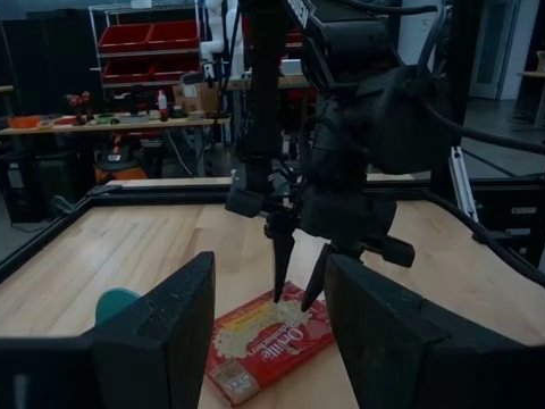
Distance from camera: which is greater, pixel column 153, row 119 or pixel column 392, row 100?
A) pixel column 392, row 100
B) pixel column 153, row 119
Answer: B) pixel column 153, row 119
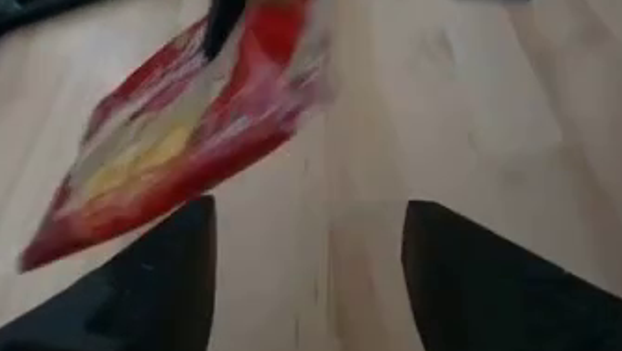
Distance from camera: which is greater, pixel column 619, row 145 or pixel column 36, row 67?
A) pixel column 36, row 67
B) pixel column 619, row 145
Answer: A) pixel column 36, row 67
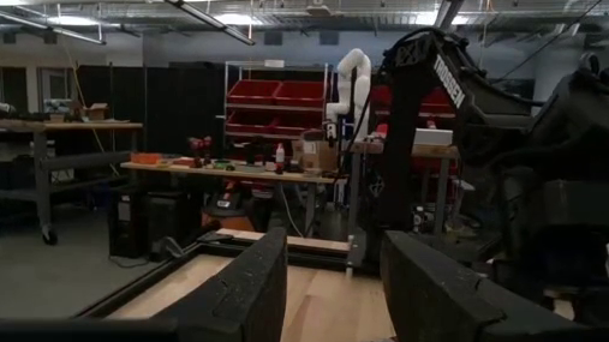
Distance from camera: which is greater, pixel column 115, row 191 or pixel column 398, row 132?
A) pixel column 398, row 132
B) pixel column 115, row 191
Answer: B) pixel column 115, row 191
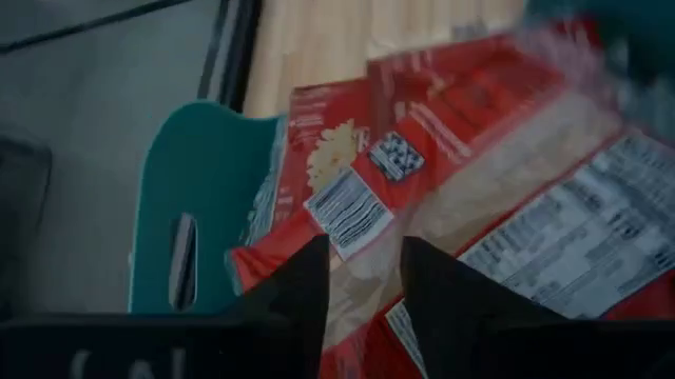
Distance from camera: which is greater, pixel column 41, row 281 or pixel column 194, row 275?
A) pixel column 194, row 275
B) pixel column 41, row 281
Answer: B) pixel column 41, row 281
